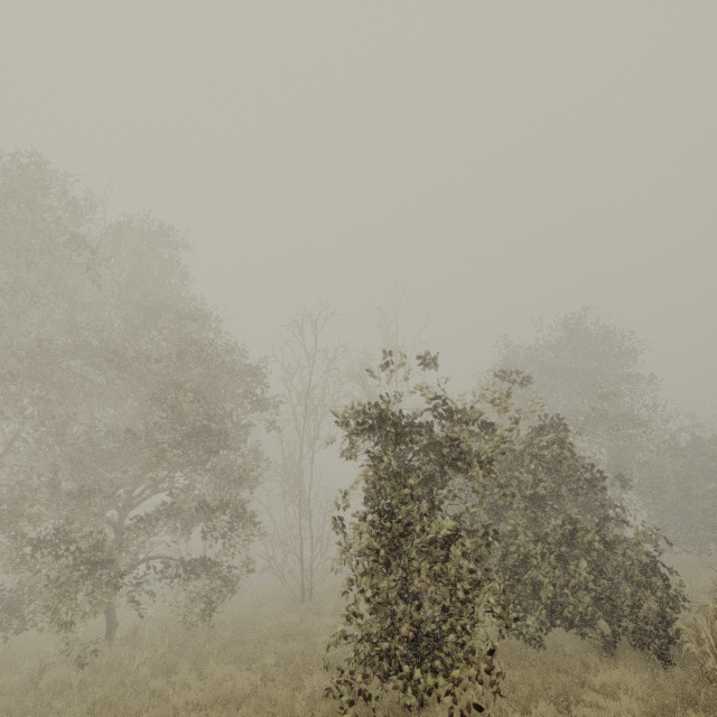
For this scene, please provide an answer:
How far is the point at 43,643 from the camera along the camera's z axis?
37.4 ft

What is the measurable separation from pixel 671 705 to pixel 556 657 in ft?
9.02

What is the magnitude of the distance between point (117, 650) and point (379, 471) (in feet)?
33.3

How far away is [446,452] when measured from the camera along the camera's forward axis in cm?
613

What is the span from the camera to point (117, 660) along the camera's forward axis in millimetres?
9047

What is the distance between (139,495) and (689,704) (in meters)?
14.3

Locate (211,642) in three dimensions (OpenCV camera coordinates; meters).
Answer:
(-4.23, 8.16, 10.30)

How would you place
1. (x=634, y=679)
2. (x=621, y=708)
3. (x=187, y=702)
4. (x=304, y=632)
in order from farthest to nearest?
(x=304, y=632) → (x=187, y=702) → (x=634, y=679) → (x=621, y=708)

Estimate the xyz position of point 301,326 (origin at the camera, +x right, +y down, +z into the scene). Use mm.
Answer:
(-2516, -1420, 15945)

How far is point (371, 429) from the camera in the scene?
214 inches

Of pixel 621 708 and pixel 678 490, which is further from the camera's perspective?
pixel 678 490

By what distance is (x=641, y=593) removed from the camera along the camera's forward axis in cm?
761

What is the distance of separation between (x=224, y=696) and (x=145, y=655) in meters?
4.33

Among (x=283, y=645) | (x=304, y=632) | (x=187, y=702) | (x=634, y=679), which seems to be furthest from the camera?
(x=304, y=632)

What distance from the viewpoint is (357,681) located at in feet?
15.5

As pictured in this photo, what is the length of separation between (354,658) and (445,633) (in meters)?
1.33

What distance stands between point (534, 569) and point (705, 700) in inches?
112

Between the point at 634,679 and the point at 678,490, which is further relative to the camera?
the point at 678,490

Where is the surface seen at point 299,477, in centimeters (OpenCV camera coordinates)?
(-267, 541, 1625)

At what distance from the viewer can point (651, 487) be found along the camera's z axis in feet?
61.3

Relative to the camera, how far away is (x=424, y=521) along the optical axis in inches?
186

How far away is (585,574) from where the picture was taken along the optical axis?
6.98 metres
